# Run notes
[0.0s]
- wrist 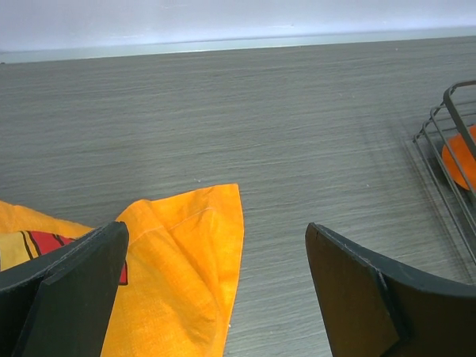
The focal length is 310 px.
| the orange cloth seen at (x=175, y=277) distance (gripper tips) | 0.204 m |
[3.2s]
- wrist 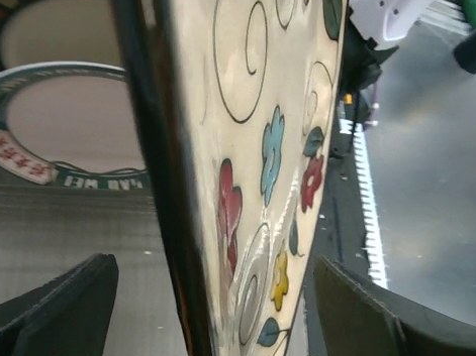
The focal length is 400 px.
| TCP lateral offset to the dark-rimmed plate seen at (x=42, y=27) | Left: 0.131 m |
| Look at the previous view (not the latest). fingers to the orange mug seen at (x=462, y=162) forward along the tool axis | 0.208 m |
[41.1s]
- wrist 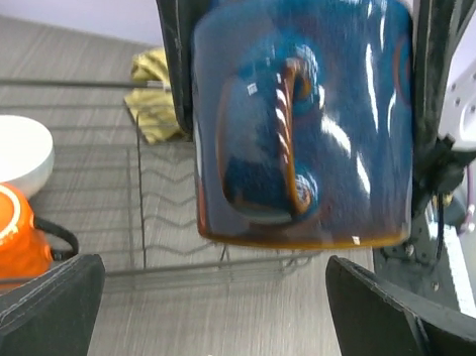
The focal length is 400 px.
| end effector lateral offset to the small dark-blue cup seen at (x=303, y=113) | Right: 0.022 m |
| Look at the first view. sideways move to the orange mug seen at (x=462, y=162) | Right: 0.324 m |
